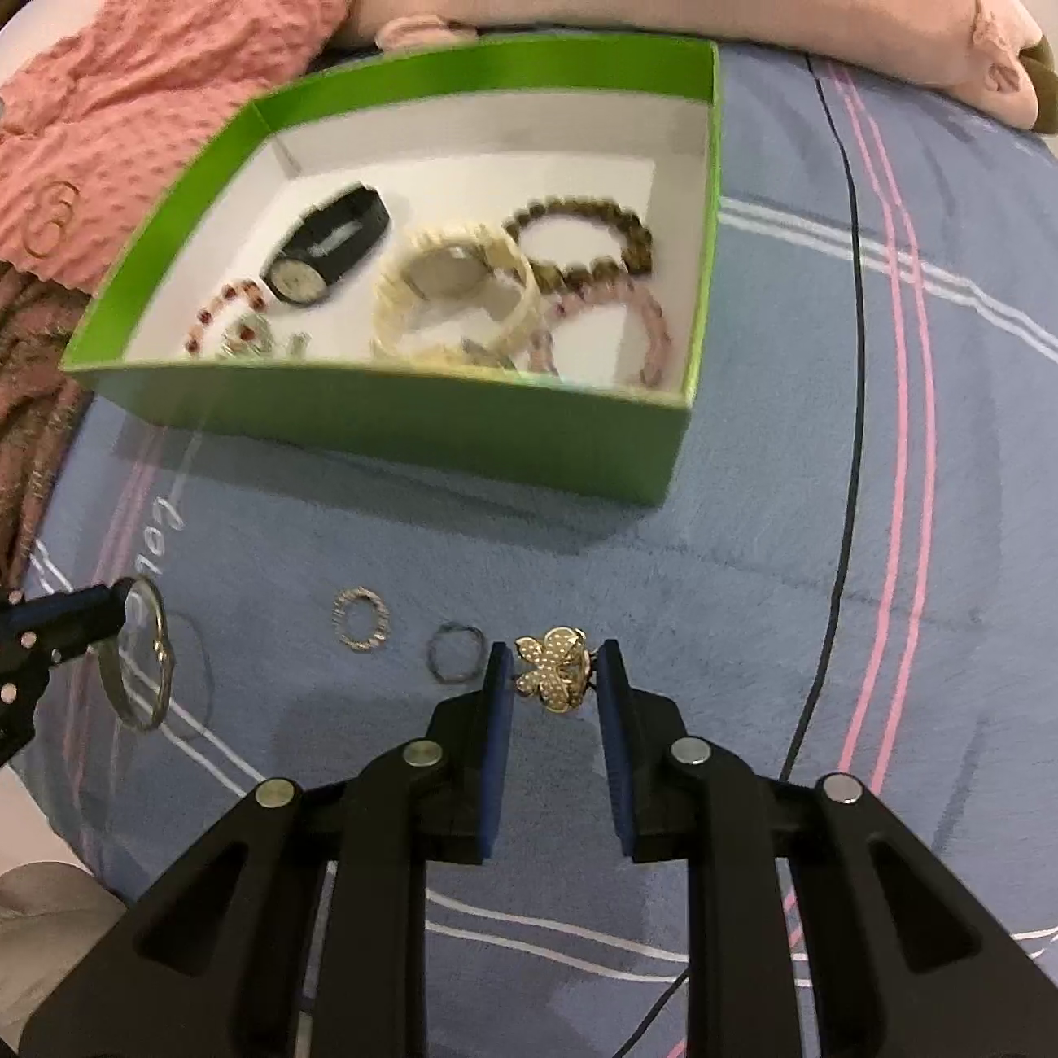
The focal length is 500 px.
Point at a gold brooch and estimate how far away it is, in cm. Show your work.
Position in the image: (559, 677)
Endpoints: (554, 628), (554, 712)
Apparent size = 712 - 628 = 84 px
Real size ~ 2.2 cm
Depth = focal length * real size / apparent size = 500 * 2.2 / 84 = 13.1 cm
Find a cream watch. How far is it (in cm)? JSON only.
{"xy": [442, 262], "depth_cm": 16.6}
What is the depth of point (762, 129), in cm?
21.2
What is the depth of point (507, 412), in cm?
11.9
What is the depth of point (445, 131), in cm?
21.4
